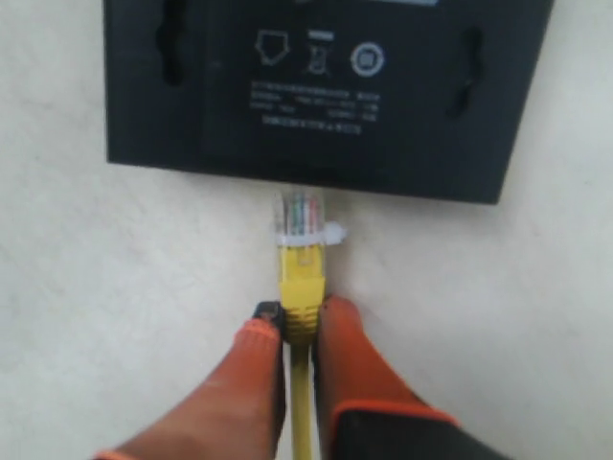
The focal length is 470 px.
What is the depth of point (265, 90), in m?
0.092
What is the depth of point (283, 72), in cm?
9.1
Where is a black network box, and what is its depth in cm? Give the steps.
Pixel: (326, 86)
Endpoints: (105, 102), (525, 102)
Apparent size = 525 - 105 = 420 px
Physical size ≈ 8.3 cm
Depth = focal length * physical size / apparent size = 470 * 8.3 / 420 = 9.3 cm
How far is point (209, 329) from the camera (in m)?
0.136
